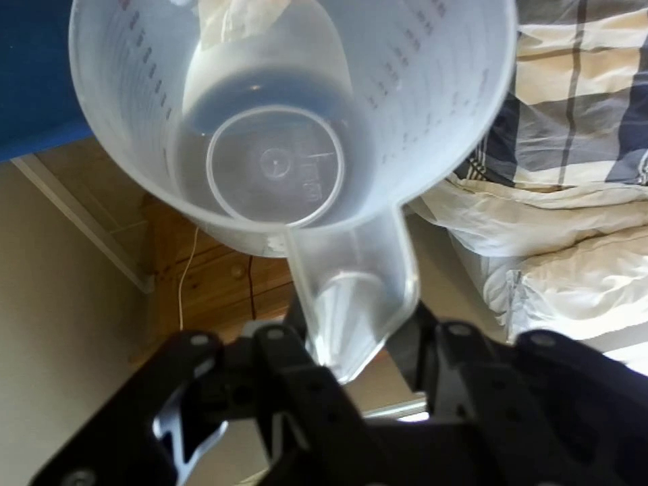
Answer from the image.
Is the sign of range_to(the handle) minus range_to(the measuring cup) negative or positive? Negative.
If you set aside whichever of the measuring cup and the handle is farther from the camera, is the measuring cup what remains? No.
